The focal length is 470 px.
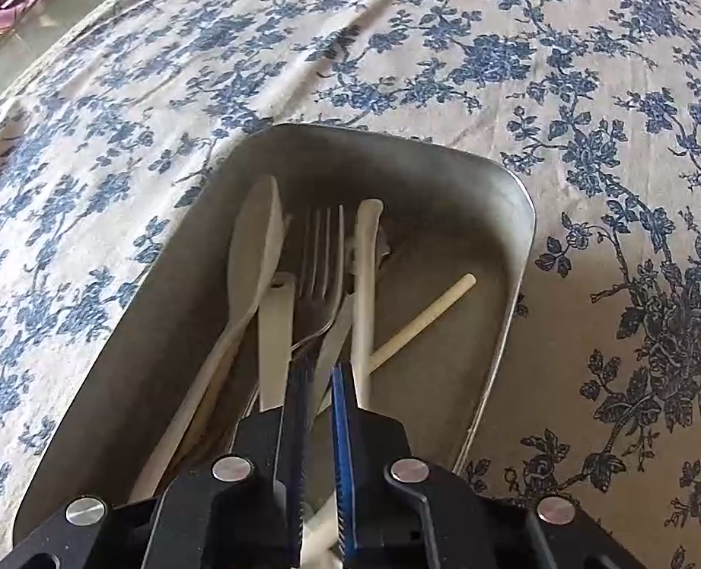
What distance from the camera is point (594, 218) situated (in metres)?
0.207

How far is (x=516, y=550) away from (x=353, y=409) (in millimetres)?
48

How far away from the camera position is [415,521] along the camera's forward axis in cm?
7.3

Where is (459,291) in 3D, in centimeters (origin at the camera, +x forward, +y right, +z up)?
(18.7, 4.4, -0.3)

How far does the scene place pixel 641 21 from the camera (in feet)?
0.955

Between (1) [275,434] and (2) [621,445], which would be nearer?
(1) [275,434]

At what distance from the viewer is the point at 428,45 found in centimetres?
29.4

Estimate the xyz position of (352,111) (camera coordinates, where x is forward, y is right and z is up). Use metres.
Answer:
(0.268, 0.002, 0.103)

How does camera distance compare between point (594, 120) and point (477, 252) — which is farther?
point (594, 120)

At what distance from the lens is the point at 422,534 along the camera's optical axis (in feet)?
0.229

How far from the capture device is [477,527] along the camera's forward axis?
6.6cm

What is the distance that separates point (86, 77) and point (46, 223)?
18.6 cm

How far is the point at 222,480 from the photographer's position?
0.075 m

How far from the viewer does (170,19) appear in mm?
386

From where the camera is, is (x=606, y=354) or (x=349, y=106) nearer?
(x=606, y=354)

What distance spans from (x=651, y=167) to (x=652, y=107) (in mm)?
60

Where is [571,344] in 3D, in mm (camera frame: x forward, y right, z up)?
(179, 92, -25)

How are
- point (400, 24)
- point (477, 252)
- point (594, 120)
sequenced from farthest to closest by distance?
point (400, 24), point (594, 120), point (477, 252)

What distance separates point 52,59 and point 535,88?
1.601 ft

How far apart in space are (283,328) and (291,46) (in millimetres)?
243

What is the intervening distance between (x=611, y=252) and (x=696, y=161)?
101 millimetres

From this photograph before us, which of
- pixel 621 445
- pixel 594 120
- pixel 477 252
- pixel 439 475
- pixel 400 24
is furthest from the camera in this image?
pixel 400 24

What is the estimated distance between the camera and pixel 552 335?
0.182 m
